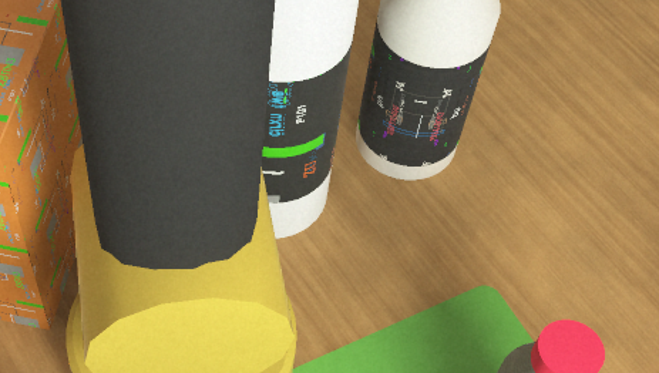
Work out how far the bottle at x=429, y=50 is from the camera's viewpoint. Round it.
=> 60 centimetres
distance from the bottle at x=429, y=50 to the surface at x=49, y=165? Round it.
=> 22 centimetres
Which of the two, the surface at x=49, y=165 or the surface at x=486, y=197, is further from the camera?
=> the surface at x=486, y=197
